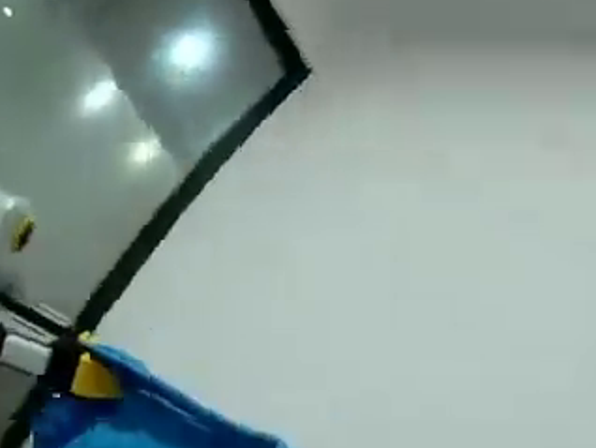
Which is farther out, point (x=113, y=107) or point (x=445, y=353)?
Between point (x=113, y=107) and point (x=445, y=353), the one lying at greater depth is point (x=113, y=107).
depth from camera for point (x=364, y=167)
Point (x=364, y=167) is at a depth of 85.5 centimeters.
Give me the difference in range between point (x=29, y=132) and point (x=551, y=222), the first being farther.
Point (x=29, y=132) sits deeper in the scene than point (x=551, y=222), by 20.6 centimeters.
